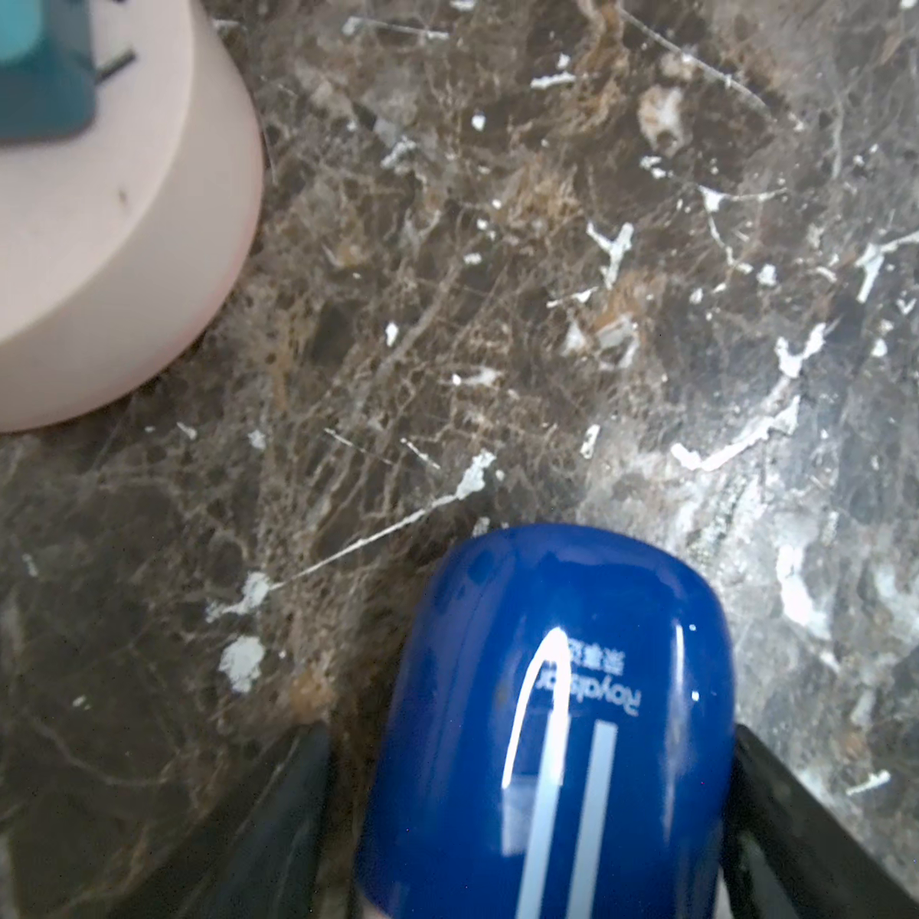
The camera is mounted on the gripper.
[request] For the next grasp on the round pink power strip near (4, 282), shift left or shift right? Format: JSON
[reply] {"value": "left"}
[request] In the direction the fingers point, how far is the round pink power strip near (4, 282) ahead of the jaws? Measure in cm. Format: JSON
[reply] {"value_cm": 1.8}
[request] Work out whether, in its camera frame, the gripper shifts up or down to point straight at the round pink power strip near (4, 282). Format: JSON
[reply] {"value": "up"}
